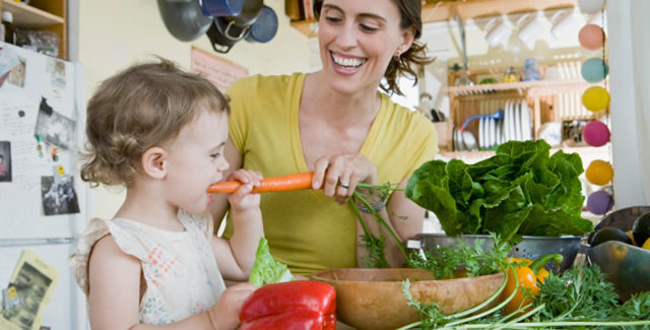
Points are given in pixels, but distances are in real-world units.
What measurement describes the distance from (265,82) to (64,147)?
1374 mm

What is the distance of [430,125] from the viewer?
158 centimetres

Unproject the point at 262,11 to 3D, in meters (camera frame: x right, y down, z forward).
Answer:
(-0.42, -1.02, 3.98)

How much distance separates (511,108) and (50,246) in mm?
3176

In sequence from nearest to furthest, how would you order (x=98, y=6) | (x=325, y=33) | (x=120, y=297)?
(x=120, y=297) < (x=325, y=33) < (x=98, y=6)

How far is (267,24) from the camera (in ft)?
13.2

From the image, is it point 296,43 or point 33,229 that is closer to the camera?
point 33,229

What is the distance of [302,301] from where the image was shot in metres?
0.66

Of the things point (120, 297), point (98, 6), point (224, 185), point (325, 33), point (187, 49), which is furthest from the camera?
point (187, 49)

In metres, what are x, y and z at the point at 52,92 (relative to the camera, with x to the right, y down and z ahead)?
(-1.11, -0.29, 2.44)

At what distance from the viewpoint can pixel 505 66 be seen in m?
4.62

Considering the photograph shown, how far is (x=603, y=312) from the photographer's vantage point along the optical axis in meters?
0.65

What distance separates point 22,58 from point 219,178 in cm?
163

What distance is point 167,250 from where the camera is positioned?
99cm

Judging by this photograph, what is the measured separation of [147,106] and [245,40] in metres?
3.28

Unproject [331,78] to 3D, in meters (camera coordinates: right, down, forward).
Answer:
(0.02, -0.20, 1.37)

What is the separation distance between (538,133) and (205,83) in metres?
3.65

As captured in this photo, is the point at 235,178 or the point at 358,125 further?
the point at 358,125

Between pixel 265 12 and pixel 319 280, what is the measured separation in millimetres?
3491

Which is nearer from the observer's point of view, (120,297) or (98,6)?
(120,297)

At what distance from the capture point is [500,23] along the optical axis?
4.19 meters

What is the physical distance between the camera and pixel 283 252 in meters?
1.42

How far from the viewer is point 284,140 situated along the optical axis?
1.44 meters
